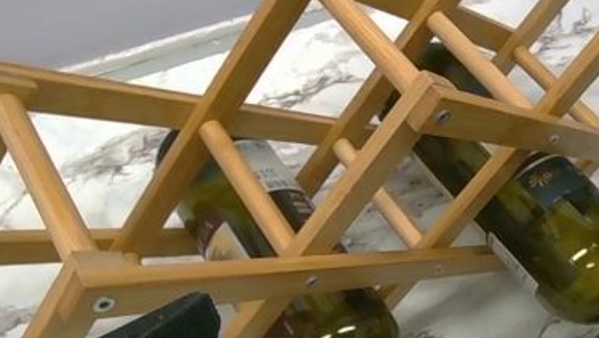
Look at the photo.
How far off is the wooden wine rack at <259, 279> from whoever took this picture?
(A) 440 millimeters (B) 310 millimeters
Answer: B
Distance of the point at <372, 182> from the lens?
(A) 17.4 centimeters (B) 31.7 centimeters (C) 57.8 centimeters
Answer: B
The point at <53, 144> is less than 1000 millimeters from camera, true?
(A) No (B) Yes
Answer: B
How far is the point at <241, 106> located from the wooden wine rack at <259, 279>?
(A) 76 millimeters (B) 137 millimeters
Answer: B
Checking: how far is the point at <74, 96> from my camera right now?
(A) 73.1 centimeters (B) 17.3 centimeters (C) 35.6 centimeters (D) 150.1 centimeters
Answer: C
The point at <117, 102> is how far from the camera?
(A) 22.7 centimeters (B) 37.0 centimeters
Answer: B
